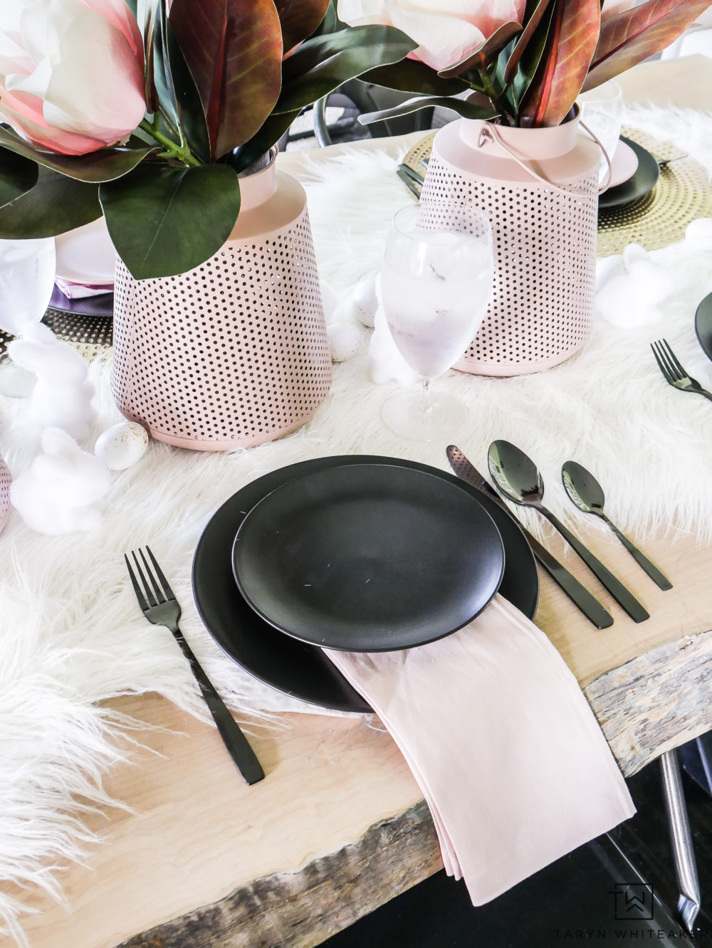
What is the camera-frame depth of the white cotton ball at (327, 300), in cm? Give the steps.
Edges: (321, 279), (328, 324)
Real size across the line of sight ≈ 4.6 cm
Apparent size = √((328 - 321)² + (324 - 279)²) = 46 px
Focal length ≈ 760 px
Distance from the camera = focal length × real size / apparent size = 760 × 4.6 / 46 = 76.0 cm
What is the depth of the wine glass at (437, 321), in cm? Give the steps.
Edges: (436, 201), (436, 438)
Real size across the line of sight ≈ 17.8 cm
Apparent size = 438 - 201 = 237 px
Distance from the camera = focal length × real size / apparent size = 760 × 17.8 / 237 = 57.1 cm
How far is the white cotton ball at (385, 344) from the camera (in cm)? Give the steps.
Edges: (378, 306), (417, 382)
Real size across the line of sight ≈ 7.8 cm
Apparent size = √((417 - 378)² + (382 - 306)²) = 85 px
Distance from the camera = focal length × real size / apparent size = 760 × 7.8 / 85 = 69.7 cm
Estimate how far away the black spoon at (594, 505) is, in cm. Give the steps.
Edges: (563, 464), (664, 590)
Real size across the line of sight ≈ 12.7 cm
Apparent size = √((664 - 563)² + (590 - 464)²) = 161 px
Distance from the camera = focal length × real size / apparent size = 760 × 12.7 / 161 = 60.0 cm
